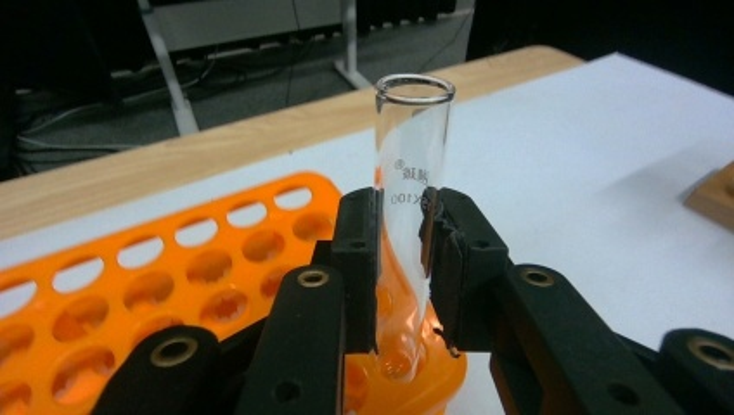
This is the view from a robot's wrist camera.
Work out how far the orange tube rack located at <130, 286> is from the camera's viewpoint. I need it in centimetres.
14.2 cm
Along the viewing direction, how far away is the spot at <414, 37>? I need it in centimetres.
213.5 cm
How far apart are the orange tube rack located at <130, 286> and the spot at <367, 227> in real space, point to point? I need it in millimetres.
115 mm
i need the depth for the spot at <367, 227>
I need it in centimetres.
7.6 cm
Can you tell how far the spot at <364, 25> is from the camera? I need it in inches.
82.6 in
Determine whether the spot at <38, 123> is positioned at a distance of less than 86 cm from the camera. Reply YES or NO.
NO
